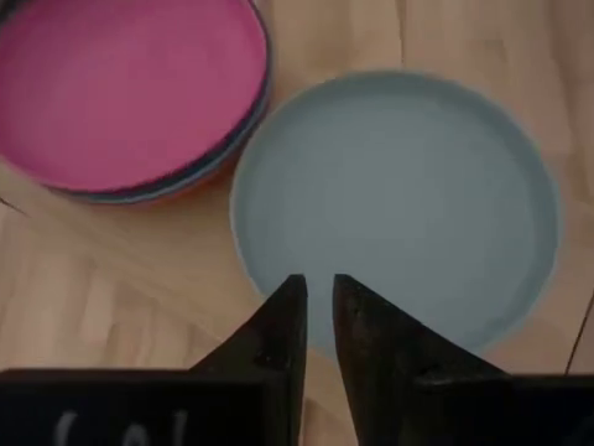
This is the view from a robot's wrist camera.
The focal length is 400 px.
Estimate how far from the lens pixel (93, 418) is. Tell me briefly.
About 1.4 inches from the camera.
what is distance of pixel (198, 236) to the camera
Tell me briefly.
Around 11.2 inches.
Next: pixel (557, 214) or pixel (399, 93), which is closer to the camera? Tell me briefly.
Pixel (557, 214) is the nearer one.
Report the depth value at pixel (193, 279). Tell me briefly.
10.7 inches.
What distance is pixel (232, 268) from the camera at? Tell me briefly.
I'd say 10.8 inches.
